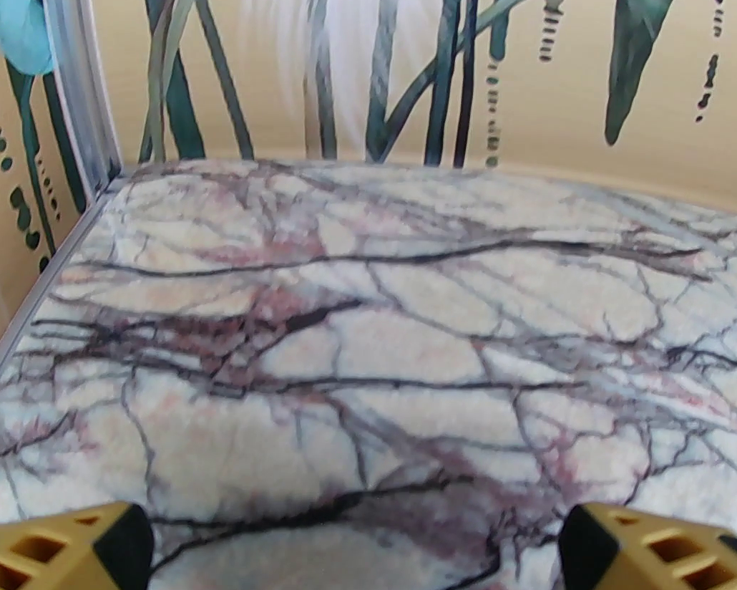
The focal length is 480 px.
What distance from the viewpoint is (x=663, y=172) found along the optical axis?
16.75 inches

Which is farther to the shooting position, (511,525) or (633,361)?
(633,361)

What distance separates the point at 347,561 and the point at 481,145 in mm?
374

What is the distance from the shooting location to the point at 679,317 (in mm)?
288

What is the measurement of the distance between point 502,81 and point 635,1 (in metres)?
0.160

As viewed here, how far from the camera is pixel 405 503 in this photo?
0.198 metres

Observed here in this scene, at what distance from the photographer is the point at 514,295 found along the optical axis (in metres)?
0.298

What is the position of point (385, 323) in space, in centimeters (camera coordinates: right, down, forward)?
(1.0, 1.6, 27.7)

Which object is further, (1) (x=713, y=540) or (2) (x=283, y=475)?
(2) (x=283, y=475)

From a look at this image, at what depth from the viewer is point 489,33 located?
0.352 m

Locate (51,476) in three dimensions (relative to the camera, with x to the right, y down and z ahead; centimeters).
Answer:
(-16.3, 9.3, 18.9)

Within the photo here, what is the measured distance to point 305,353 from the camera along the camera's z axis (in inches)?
10.18

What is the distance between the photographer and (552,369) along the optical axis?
255 millimetres

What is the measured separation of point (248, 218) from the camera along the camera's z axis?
347mm

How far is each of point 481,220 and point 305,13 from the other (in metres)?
0.229

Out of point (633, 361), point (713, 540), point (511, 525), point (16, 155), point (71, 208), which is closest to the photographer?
point (713, 540)

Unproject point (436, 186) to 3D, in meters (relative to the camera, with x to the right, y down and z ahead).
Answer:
(0.057, -0.090, 0.388)

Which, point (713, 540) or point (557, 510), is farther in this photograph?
point (557, 510)

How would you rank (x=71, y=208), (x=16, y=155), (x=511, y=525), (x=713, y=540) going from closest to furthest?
1. (x=713, y=540)
2. (x=511, y=525)
3. (x=16, y=155)
4. (x=71, y=208)

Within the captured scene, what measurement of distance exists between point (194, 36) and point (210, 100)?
6.8 cm

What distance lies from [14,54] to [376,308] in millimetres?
374

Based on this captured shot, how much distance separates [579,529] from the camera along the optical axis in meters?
0.084

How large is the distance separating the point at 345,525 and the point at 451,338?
0.406ft
